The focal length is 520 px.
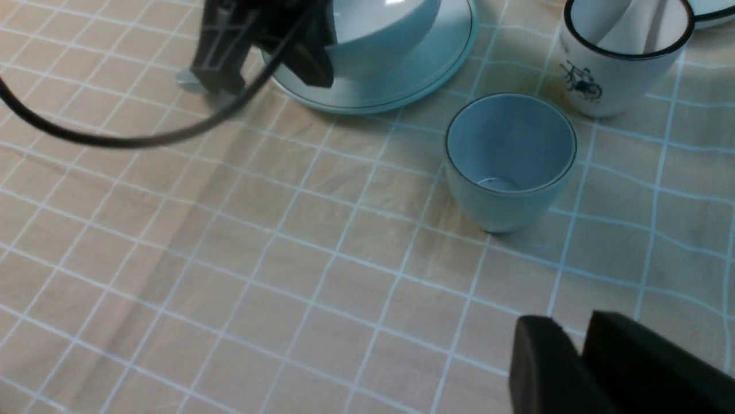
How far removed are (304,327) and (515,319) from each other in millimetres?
134

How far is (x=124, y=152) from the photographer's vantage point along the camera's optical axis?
428mm

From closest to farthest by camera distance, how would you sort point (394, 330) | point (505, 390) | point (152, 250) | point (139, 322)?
1. point (505, 390)
2. point (394, 330)
3. point (139, 322)
4. point (152, 250)

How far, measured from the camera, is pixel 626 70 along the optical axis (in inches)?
12.65

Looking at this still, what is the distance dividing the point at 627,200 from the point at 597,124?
0.216 ft

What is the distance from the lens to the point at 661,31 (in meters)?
0.339

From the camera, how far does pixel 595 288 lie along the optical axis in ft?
1.072

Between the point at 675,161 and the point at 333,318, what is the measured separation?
257 mm

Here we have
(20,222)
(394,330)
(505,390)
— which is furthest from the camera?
(20,222)

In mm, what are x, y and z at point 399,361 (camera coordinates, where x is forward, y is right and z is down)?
(320, 14, 89)

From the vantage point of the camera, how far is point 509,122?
0.327 m

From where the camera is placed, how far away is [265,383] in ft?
1.063

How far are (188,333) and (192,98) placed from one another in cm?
20.8

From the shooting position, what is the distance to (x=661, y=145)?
369 millimetres

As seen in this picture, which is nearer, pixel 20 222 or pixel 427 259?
pixel 427 259

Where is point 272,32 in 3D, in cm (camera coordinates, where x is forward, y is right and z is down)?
(32.7, -6.6, -11.5)

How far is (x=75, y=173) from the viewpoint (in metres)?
0.424

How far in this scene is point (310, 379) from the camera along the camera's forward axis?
322 millimetres

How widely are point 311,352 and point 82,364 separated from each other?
0.505 ft

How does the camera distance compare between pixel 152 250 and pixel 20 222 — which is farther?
pixel 20 222

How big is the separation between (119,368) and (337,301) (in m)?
0.147

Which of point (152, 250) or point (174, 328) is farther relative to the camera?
point (152, 250)

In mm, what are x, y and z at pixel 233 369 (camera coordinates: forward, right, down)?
(331, -91, 97)
